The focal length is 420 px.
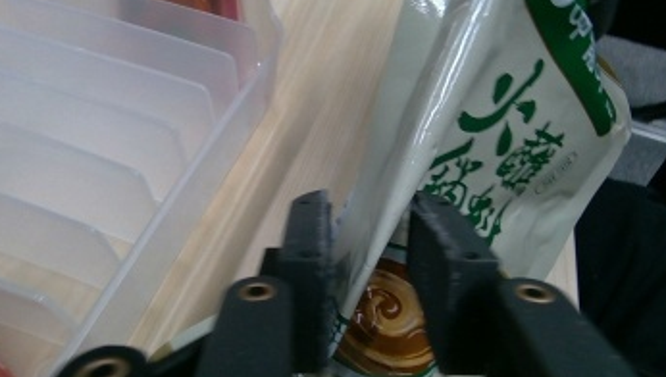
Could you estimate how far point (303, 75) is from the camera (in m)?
0.292

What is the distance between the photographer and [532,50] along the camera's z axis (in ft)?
0.350

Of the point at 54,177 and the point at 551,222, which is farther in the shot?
the point at 54,177

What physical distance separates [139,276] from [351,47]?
229mm

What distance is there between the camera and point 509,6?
0.307 ft

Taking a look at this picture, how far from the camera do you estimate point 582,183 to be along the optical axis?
0.141 meters

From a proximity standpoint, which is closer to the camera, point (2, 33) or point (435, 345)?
point (435, 345)

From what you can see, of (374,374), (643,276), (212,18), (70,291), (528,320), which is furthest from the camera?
(643,276)

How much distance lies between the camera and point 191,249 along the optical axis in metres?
0.205

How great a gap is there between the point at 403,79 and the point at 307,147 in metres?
0.163

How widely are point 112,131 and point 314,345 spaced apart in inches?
8.07

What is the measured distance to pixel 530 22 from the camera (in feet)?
0.336

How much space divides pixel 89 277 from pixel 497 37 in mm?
188

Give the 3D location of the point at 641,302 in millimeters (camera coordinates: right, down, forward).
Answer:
(217, 81, 289)

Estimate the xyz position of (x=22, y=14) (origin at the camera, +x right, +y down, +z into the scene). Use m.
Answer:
(-0.166, -0.093, 0.224)

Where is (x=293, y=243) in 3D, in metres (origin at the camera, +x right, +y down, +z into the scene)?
(-0.008, 0.011, 0.084)

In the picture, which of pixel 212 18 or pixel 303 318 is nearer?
pixel 303 318

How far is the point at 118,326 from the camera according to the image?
0.156 meters

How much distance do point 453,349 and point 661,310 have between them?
291 mm

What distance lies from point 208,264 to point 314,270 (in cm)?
13.7

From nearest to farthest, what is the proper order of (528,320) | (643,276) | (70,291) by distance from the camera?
(528,320), (70,291), (643,276)

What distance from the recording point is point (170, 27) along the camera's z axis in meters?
0.230

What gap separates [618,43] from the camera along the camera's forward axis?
5.108ft
